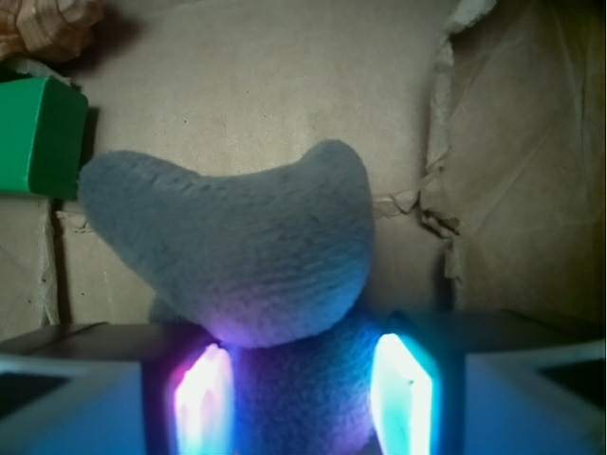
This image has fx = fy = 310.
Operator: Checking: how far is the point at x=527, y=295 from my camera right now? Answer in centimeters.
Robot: Roughly 8.2cm.
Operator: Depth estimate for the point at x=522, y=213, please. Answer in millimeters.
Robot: Roughly 81mm.
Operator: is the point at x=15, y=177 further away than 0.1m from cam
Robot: Nope.
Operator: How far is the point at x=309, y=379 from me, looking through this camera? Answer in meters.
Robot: Roughly 0.067m.
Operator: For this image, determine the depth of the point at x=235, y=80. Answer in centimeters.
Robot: Roughly 8.4cm.
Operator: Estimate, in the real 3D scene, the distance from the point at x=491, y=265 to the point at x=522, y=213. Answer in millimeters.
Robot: Roughly 16mm.
